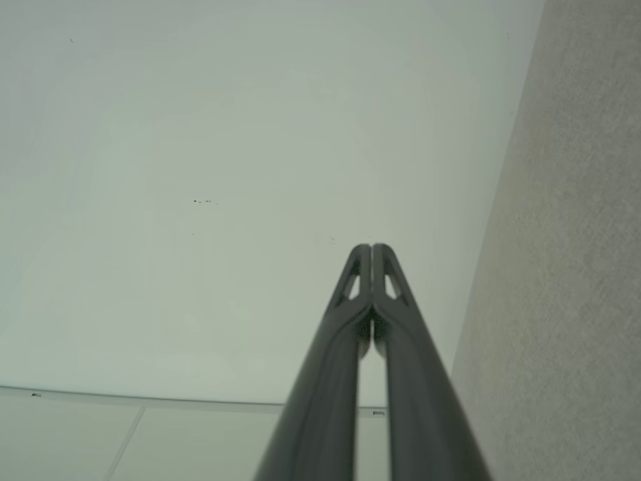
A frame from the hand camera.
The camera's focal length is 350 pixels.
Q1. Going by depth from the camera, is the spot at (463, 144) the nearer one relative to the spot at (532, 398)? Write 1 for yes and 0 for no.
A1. 0

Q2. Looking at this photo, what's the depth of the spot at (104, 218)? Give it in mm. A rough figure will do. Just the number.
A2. 779

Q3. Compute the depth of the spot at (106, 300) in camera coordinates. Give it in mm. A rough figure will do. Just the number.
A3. 940

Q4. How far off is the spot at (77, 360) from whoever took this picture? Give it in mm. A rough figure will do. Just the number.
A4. 1116

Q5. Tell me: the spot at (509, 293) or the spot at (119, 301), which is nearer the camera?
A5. spot at (509, 293)

